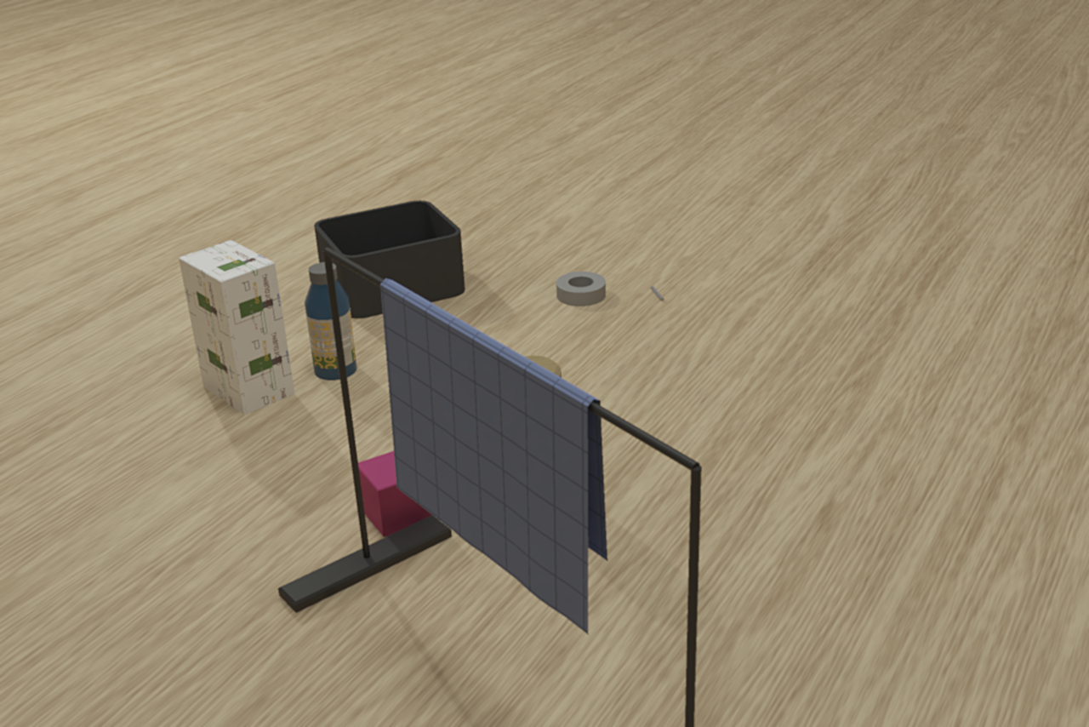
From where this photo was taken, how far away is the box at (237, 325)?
1.30 m
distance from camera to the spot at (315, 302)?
1.37 m
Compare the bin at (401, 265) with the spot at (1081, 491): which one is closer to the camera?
The spot at (1081, 491)
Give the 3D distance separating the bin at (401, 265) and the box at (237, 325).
0.28 m
